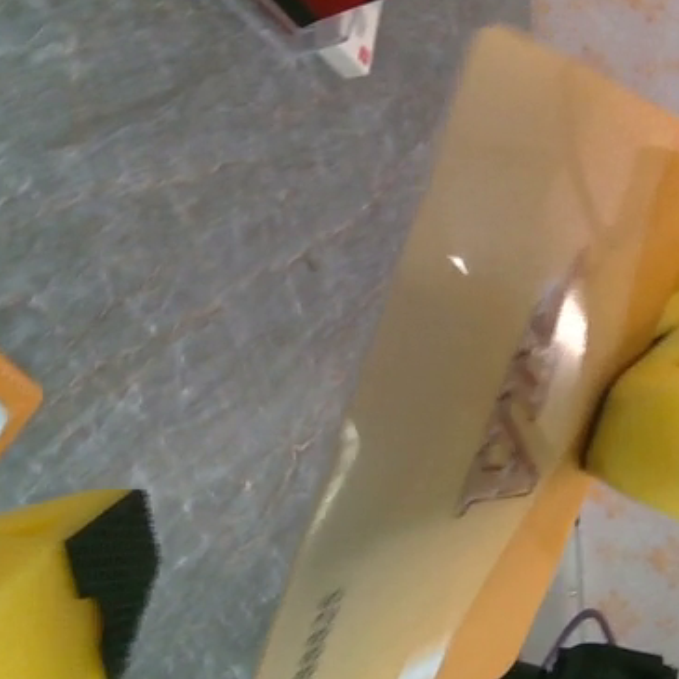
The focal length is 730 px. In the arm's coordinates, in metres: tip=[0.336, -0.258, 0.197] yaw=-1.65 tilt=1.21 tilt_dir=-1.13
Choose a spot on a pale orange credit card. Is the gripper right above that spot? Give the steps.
Pale orange credit card: at (516, 365)
Where the gripper would land: (459, 523)
Gap right in the image ≈ -0.010 m (as if seen from straight overhead; perspective puts the point's pixel right of the landing spot)
Gap up in the image ≈ 0.022 m
Image right, in the arm's axes = (cos(yaw), sin(yaw)) = (cos(-1.65), sin(-1.65)) = (-0.079, -0.997)
Image up, in the arm's axes = (-sin(yaw), cos(yaw)) = (0.997, -0.079)
Move = gap right · image right + gap up · image up = -0.010 · (-0.079, -0.997) + 0.022 · (0.997, -0.079) = (0.023, 0.008) m
Target = tip + move = (0.336, -0.258) + (0.023, 0.008) = (0.359, -0.250) m
Length of the move = √(0.023² + 0.008²) = 0.024 m
Lined up (within 0.02 m)? 0.024 ≥ 0.02, so no
